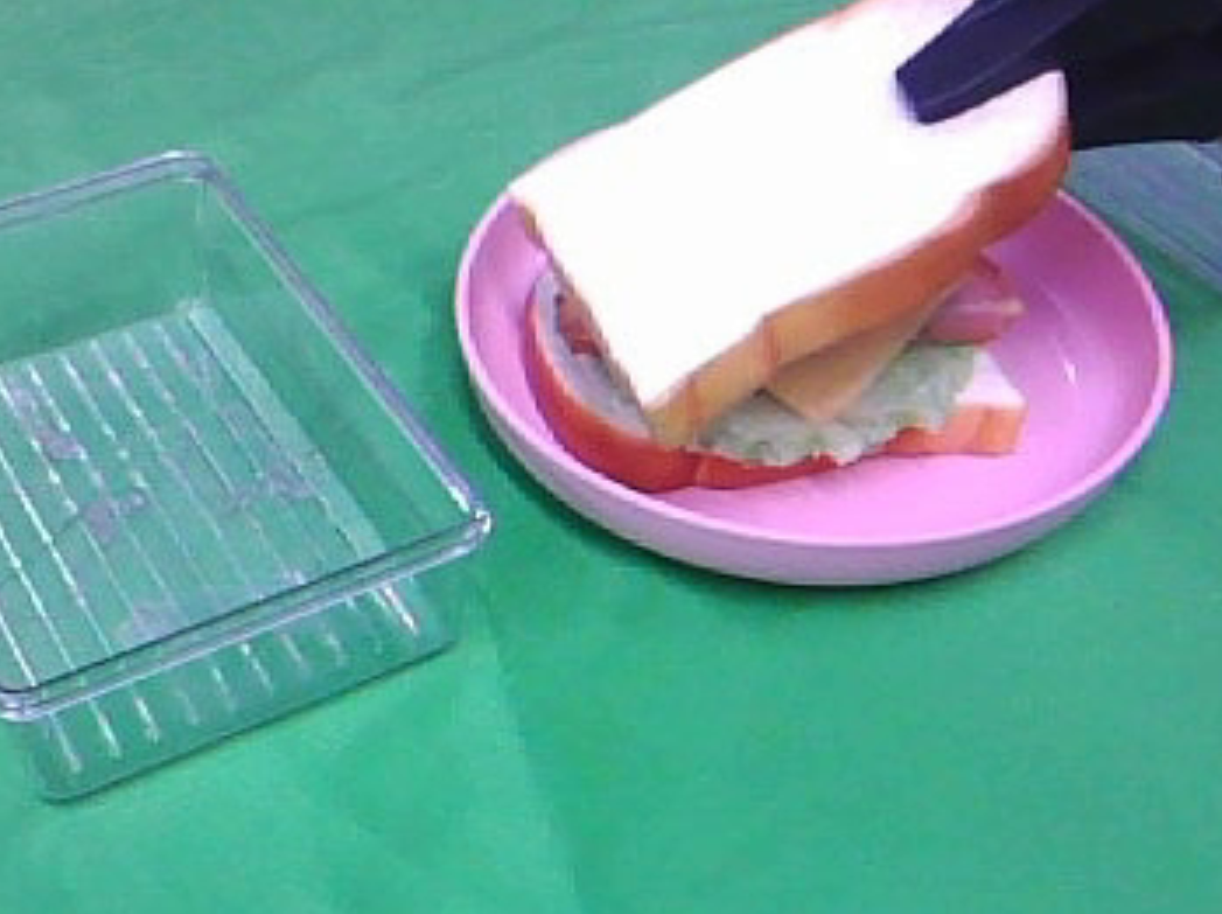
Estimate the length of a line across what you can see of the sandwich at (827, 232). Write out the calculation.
Physical size ≈ 13.2 cm
Edges: (543, 270), (1040, 204)
Size in pixels = √((1040 - 543)² + (270 - 204)²) = 501 px
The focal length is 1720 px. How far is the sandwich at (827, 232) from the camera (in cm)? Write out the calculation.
Depth = focal length · physical size / size in pixels = 1720 · 13.2 / 501 = 45.3 cm
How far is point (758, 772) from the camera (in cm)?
44.4
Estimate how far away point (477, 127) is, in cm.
63.9
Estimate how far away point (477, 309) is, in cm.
53.1
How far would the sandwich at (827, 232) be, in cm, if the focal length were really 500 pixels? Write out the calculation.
Depth = focal length · physical size / size in pixels = 500 · 13.2 / 501 = 13.2 cm
